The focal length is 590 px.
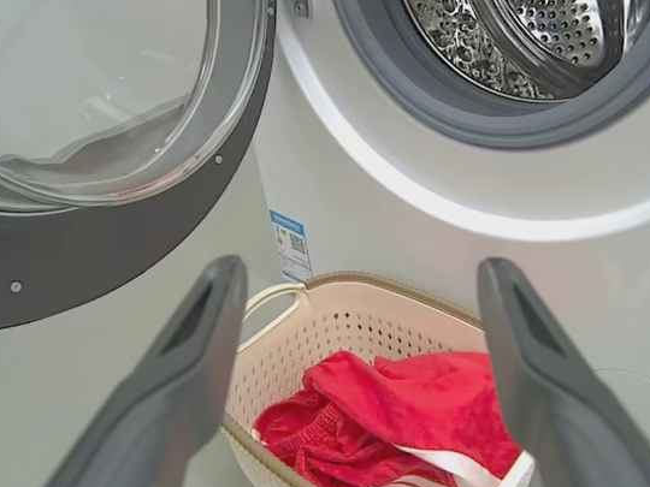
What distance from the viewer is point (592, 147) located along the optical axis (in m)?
0.436

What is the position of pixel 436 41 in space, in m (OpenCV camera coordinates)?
(0.102, -0.188, 0.552)

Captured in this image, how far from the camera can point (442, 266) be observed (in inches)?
22.41

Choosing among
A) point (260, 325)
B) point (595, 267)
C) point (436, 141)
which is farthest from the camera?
point (260, 325)

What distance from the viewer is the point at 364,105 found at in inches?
22.44

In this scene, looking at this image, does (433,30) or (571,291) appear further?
(433,30)

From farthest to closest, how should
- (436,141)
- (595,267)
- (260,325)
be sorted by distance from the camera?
(260,325) → (436,141) → (595,267)

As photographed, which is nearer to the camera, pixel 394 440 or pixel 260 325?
pixel 394 440

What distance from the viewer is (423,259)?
0.587 meters

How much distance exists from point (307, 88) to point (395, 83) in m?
0.101

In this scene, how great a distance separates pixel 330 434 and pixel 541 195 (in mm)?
276

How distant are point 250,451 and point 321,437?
3.23 inches

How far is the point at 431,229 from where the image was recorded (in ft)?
1.823

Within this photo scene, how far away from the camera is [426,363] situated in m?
0.540

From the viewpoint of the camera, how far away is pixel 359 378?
0.527 metres

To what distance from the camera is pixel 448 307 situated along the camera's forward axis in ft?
1.820

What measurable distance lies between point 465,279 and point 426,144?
13.1 centimetres

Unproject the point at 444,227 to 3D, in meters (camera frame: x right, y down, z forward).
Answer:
(0.110, -0.014, 0.545)

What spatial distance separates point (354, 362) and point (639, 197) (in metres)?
0.271

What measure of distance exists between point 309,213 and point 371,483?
1.053ft

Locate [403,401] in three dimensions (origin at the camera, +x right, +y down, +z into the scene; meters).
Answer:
(0.065, 0.133, 0.485)

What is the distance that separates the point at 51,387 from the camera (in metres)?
0.743
